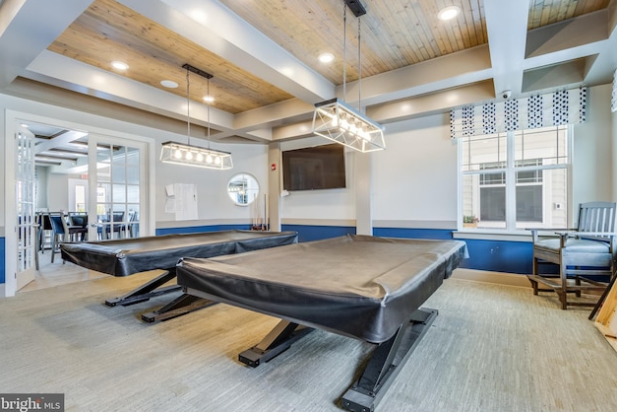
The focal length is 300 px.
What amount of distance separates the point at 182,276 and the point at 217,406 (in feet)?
2.53

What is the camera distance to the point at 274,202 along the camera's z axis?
651cm

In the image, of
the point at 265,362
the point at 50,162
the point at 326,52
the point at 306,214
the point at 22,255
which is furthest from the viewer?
the point at 50,162

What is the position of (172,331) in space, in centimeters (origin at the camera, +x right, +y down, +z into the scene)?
(-121, 112, 268)

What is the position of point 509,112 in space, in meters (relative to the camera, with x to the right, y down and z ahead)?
(2.77, -1.29, 4.12)

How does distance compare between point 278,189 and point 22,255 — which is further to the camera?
point 278,189

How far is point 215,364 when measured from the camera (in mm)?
2133

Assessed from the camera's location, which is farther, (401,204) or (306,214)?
(306,214)

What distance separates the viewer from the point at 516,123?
408cm

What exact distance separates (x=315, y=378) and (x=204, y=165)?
10.5ft

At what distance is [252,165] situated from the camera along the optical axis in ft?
21.7

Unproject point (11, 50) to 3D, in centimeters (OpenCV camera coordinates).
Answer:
(-270, -141, 275)

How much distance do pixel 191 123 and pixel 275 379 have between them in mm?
4974

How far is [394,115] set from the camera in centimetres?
481

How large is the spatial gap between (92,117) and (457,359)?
559 cm

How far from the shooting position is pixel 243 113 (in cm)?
549

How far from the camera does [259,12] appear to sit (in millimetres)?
2707

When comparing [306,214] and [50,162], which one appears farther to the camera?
[50,162]

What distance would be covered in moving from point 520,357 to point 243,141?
228 inches

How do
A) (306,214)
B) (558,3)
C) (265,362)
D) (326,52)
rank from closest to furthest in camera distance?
(265,362) → (558,3) → (326,52) → (306,214)

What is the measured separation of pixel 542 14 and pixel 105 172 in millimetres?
5958

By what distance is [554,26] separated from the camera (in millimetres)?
2873

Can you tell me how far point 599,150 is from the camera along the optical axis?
12.0 feet
